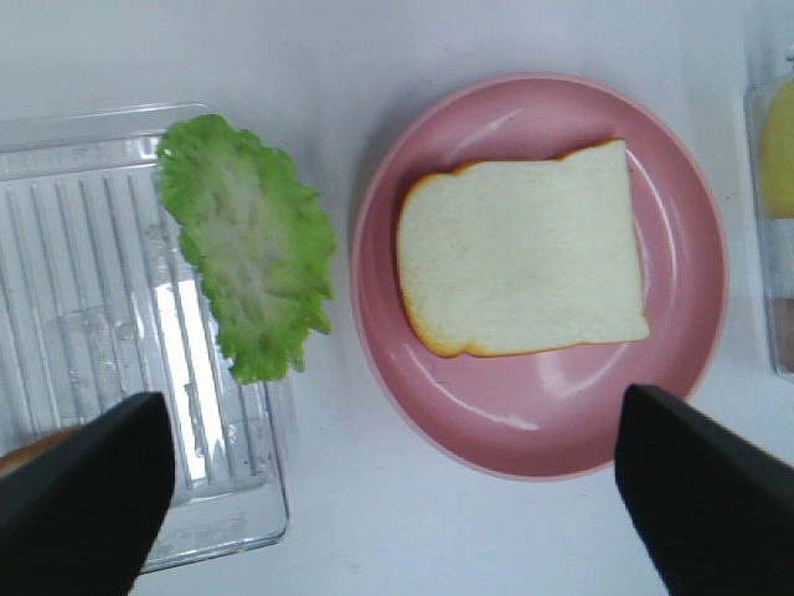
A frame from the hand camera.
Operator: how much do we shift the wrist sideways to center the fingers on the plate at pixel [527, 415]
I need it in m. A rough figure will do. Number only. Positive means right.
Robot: +0.08
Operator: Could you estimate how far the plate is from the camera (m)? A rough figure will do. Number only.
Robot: 0.34
